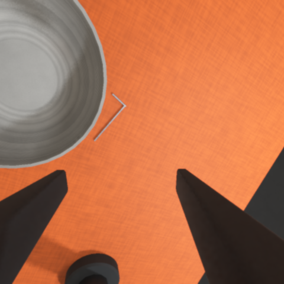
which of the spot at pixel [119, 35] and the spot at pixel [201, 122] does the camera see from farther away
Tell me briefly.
Probably the spot at pixel [201, 122].
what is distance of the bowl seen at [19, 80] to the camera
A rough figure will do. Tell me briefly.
About 19 centimetres from the camera.
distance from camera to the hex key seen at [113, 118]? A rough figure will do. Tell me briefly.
23 centimetres.
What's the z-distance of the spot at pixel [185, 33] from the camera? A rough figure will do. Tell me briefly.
About 23 centimetres from the camera.
